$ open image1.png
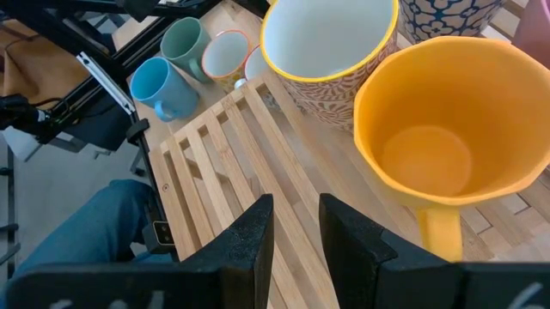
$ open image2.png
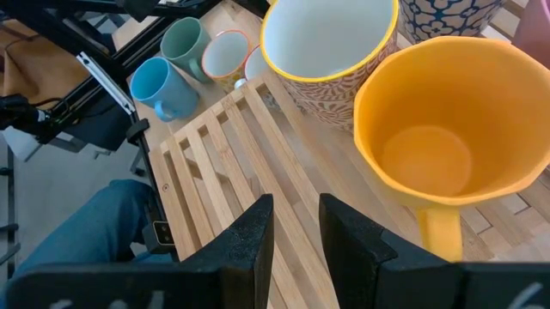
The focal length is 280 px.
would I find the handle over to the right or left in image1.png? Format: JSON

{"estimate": "right"}

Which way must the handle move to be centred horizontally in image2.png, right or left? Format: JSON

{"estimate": "left"}

